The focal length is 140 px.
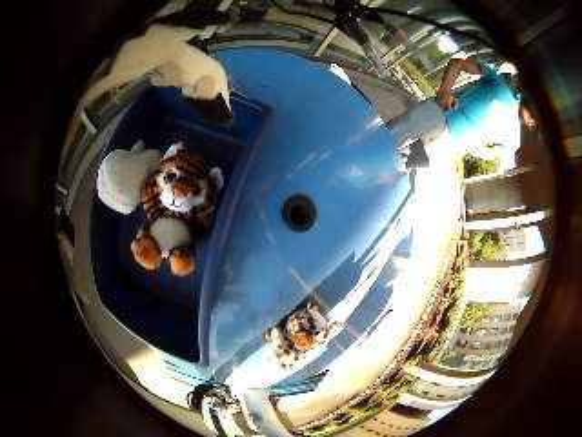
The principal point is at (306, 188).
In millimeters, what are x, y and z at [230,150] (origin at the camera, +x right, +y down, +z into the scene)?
(-131, -93, 220)

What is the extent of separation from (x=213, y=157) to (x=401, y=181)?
59.9 centimetres

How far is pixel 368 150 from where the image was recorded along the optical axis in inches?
15.33

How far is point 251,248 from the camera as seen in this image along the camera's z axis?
8.86 inches

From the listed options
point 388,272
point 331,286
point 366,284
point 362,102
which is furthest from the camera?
point 362,102

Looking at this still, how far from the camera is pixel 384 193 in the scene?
0.40 metres

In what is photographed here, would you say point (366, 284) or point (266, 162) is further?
point (366, 284)

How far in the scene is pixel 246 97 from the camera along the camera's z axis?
149 millimetres

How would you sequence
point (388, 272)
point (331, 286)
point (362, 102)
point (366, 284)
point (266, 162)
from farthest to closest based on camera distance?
point (362, 102) > point (388, 272) > point (366, 284) > point (331, 286) > point (266, 162)

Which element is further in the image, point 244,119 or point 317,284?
point 317,284

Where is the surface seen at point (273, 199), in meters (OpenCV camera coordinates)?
(-0.055, -0.004, 0.252)

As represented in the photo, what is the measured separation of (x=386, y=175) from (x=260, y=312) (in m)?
0.52

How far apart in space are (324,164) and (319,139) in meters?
0.07

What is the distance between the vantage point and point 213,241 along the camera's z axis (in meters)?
0.12

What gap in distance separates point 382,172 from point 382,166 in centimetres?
2.1

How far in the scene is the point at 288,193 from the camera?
265mm

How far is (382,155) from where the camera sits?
0.42 metres

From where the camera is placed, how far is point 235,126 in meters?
0.20

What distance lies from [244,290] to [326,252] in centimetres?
18.2

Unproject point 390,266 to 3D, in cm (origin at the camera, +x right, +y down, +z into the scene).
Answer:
(29.6, 22.0, 38.7)

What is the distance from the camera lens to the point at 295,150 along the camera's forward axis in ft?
0.93

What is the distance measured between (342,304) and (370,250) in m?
0.16
